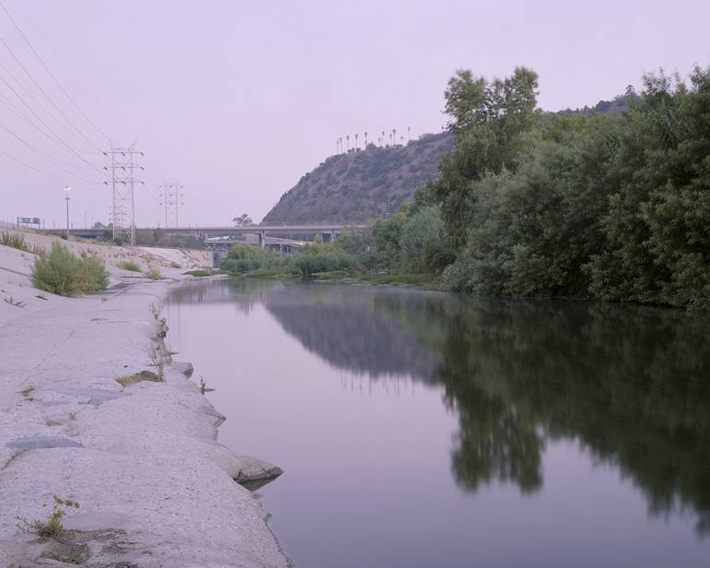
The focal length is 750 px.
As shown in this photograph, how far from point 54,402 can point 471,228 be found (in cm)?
3193

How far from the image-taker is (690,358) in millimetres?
13477

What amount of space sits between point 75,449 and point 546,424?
17.1ft

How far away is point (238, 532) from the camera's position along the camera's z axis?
5.08m

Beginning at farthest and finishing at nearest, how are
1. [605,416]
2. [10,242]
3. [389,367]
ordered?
[10,242], [389,367], [605,416]

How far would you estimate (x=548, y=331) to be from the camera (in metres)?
18.8

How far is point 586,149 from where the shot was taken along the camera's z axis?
1200 inches

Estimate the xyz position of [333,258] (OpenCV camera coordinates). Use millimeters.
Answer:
(-2036, -2382, 70312)

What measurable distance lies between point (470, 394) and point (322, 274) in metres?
54.9

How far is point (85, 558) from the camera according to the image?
14.1ft

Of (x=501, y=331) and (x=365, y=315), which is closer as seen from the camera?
(x=501, y=331)

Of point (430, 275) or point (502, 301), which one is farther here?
point (430, 275)

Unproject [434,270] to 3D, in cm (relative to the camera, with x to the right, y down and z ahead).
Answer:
(515, -86, 4831)

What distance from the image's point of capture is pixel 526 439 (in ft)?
26.7

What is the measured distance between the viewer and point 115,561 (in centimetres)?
424

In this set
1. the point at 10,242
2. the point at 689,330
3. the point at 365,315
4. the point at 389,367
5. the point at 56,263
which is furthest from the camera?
the point at 10,242

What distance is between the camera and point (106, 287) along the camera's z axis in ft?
125

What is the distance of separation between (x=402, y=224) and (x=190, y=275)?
1986 cm

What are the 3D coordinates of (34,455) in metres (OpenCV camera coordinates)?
(-2.71, 1.45, 6.33)

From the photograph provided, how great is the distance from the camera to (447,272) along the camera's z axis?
4109cm

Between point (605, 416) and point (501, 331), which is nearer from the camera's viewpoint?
point (605, 416)

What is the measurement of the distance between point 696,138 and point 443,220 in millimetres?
25351

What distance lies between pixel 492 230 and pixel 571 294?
180 inches
